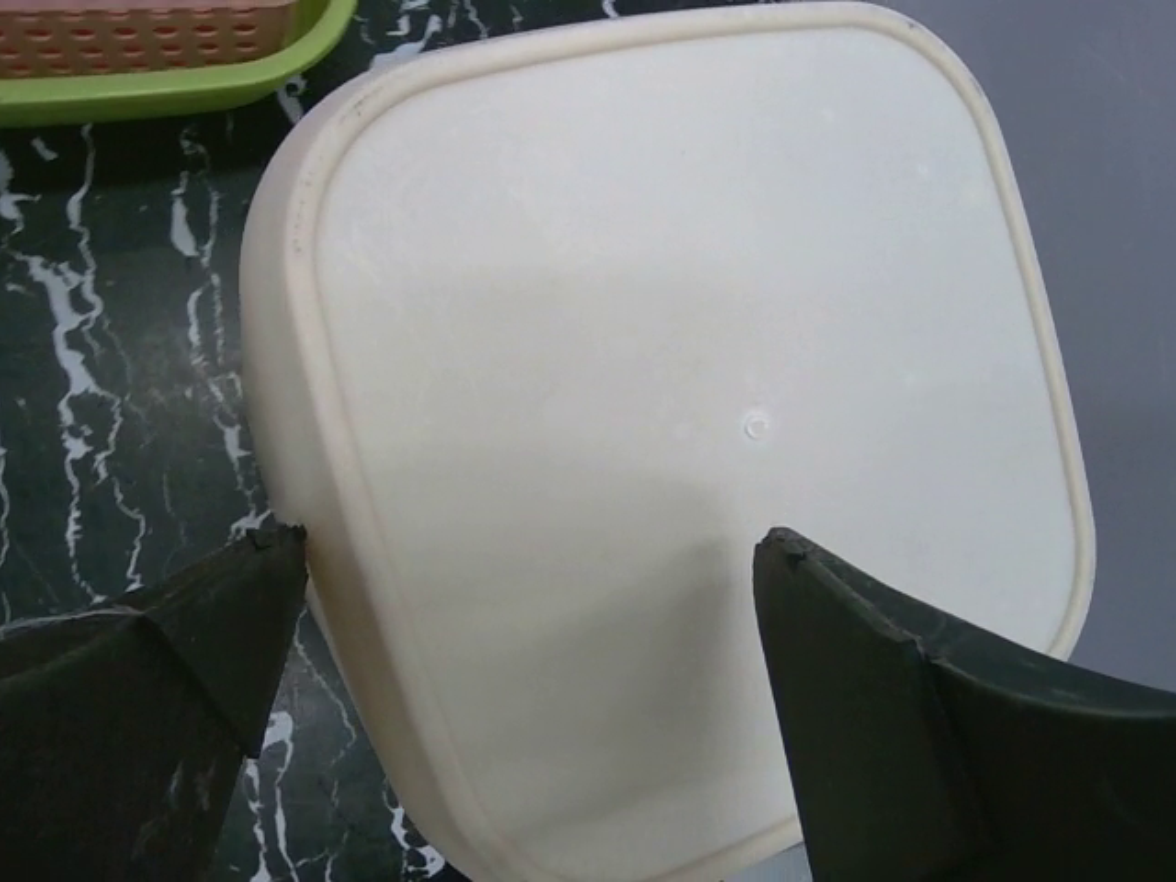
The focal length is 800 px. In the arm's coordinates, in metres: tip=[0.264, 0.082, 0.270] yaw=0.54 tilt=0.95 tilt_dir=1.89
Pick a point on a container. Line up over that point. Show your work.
Container: at (647, 313)
Where the gripper would land: (523, 543)
Error right in the picture ~ 0.024 m
Error up in the picture ~ 0.044 m
Picture right, in the arm's axes = (cos(yaw), sin(yaw)) = (cos(0.54), sin(0.54)) = (0.858, 0.514)
Picture up, in the arm's axes = (-sin(yaw), cos(yaw)) = (-0.514, 0.858)
Move = error right * picture right + error up * picture up = 0.024 * (0.858, 0.514) + 0.044 * (-0.514, 0.858) = (-0.002, 0.050) m
New position = tip + move = (0.264, 0.082) + (-0.002, 0.050) = (0.262, 0.132) m
Length of the move = sqrt((-0.002)**2 + 0.050**2) = 0.050 m
Lined up before moving (within 0.02 m)? 0.050 >= 0.02, so no
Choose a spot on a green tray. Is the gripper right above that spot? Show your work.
Green tray: at (160, 92)
Where the gripper would land: (523, 543)
Error right in the picture ~ -0.093 m
Error up in the picture ~ 0.157 m
Picture right, in the arm's axes = (cos(yaw), sin(yaw)) = (cos(0.54), sin(0.54)) = (0.858, 0.514)
Picture up, in the arm's axes = (-sin(yaw), cos(yaw)) = (-0.514, 0.858)
Move = error right * picture right + error up * picture up = -0.093 * (0.858, 0.514) + 0.157 * (-0.514, 0.858) = (-0.160, 0.087) m
New position = tip + move = (0.264, 0.082) + (-0.160, 0.087) = (0.104, 0.169) m
Length of the move = sqrt((-0.160)**2 + 0.087**2) = 0.182 m
Lined up (within 0.02 m)? 0.182 >= 0.02, so no
